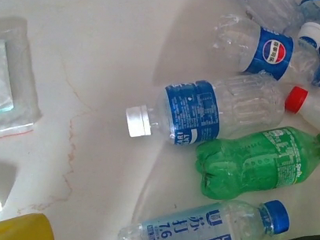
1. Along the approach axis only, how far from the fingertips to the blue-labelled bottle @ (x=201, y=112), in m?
0.200 metres
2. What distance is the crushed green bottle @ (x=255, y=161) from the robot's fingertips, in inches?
8.3 inches
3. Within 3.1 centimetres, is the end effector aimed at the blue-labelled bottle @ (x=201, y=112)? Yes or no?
no
